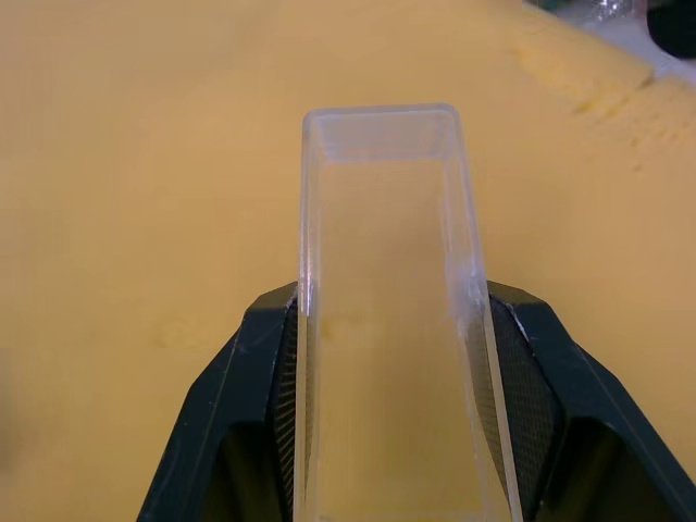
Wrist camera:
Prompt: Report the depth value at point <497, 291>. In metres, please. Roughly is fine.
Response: Around 0.08 metres.

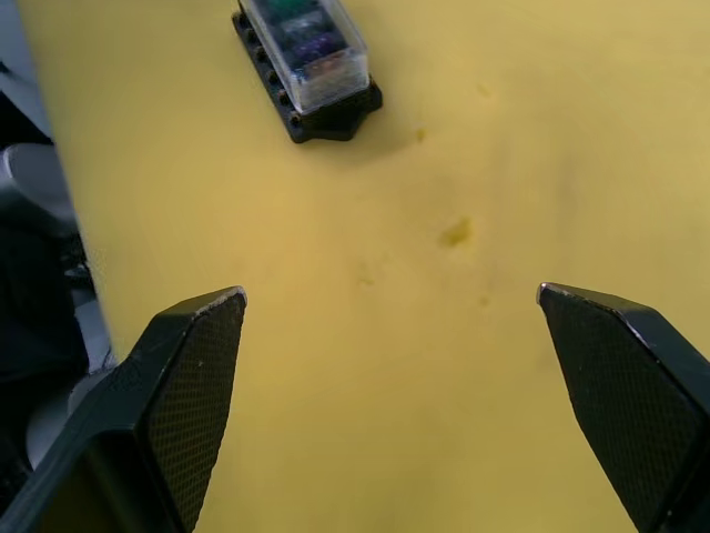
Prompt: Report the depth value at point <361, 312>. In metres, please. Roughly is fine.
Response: Around 0.19 metres.

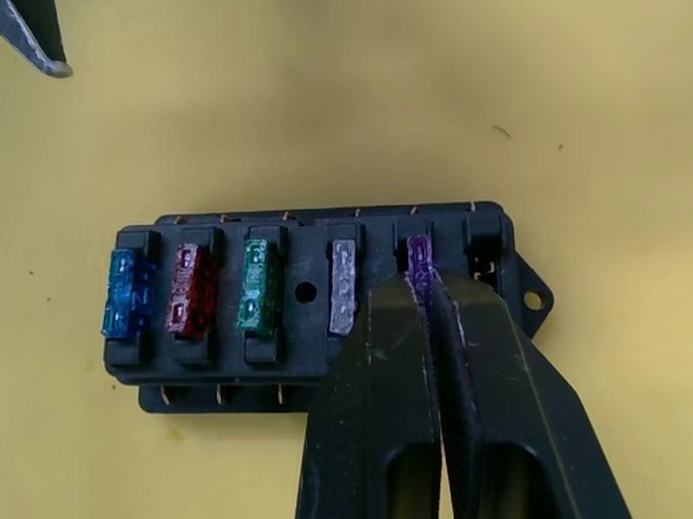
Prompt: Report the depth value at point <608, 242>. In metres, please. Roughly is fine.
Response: Around 0.13 metres.

